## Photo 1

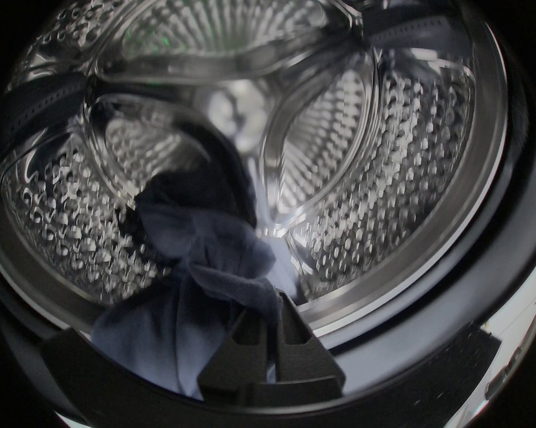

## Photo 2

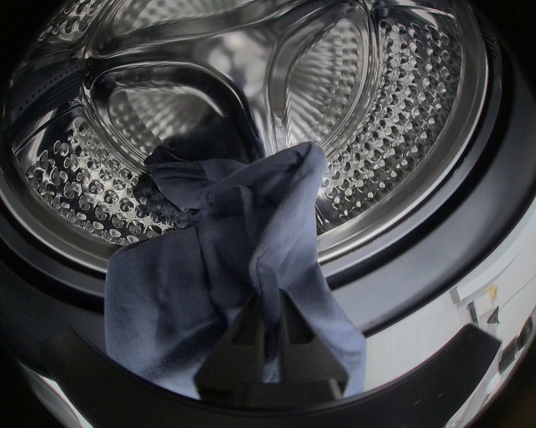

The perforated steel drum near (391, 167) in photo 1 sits 7.7 inches from the camera.
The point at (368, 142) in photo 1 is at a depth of 9.3 inches.
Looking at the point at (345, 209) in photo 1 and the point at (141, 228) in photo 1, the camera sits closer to the point at (141, 228) in photo 1.
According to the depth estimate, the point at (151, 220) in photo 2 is 7.6 inches from the camera.
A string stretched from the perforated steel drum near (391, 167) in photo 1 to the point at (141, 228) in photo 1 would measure 17.5 inches.
